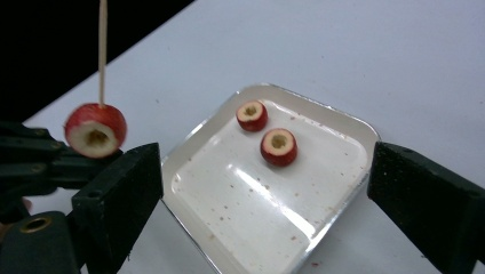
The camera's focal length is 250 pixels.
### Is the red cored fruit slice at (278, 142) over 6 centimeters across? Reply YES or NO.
NO

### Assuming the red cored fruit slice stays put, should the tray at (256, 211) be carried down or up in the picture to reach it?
up

